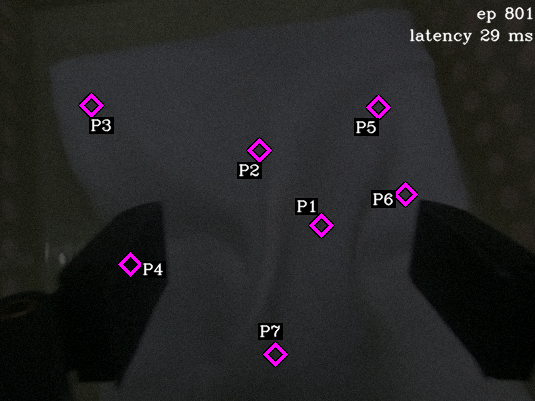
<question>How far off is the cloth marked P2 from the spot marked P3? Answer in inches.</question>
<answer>roughly 2.7 inches</answer>
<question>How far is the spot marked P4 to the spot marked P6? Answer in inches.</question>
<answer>Around 4.2 inches.</answer>
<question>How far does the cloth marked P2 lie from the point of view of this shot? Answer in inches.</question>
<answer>I'd say 5.6 inches.</answer>
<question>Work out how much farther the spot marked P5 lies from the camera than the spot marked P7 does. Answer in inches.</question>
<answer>The gap is 1.6 inches.</answer>
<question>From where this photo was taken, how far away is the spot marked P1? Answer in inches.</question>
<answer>4.6 inches or so.</answer>
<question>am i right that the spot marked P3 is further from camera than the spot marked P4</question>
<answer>yes</answer>
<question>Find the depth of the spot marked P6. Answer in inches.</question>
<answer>Approximately 5.5 inches.</answer>
